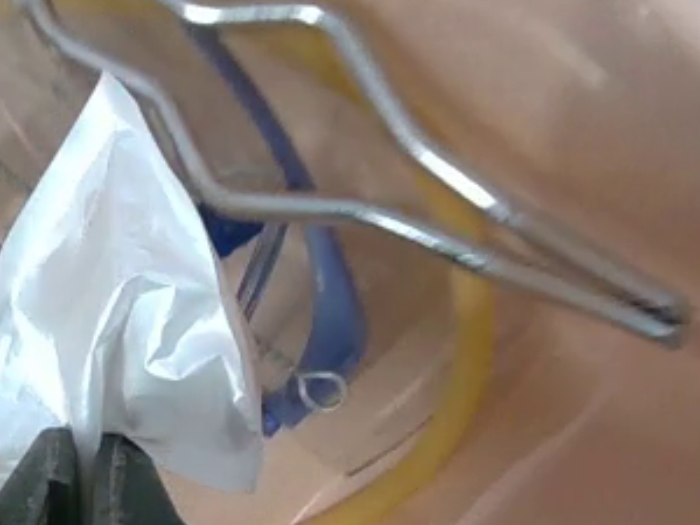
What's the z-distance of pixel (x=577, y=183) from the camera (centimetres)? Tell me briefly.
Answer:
That's 15.2 centimeters.
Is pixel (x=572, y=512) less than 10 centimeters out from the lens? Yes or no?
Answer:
No.
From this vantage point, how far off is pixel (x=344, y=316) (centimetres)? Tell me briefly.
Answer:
The depth is 22.3 centimeters.
